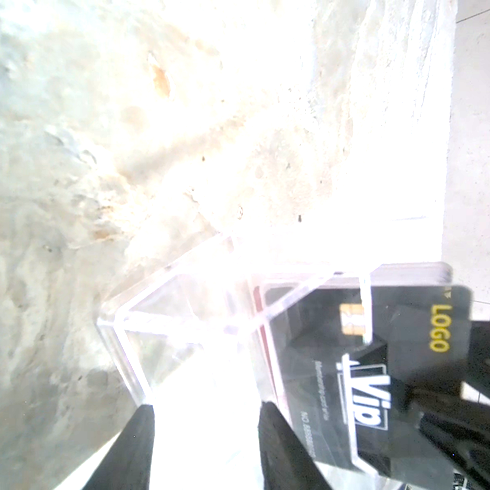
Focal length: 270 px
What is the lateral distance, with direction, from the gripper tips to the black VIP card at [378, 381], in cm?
right: 5.7
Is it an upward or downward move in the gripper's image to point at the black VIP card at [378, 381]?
up
